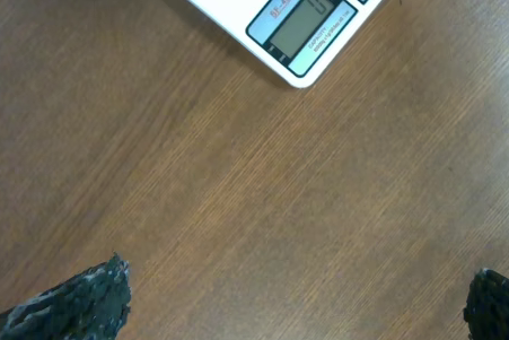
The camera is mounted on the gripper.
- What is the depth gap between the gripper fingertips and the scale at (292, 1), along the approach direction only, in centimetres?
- Around 22.5 centimetres forward.
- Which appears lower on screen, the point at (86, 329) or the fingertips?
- In the photo, the point at (86, 329) appears lower than the fingertips.
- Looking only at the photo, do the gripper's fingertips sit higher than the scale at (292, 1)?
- No.
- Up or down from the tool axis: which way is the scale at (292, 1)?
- It's up in the gripper's frame.
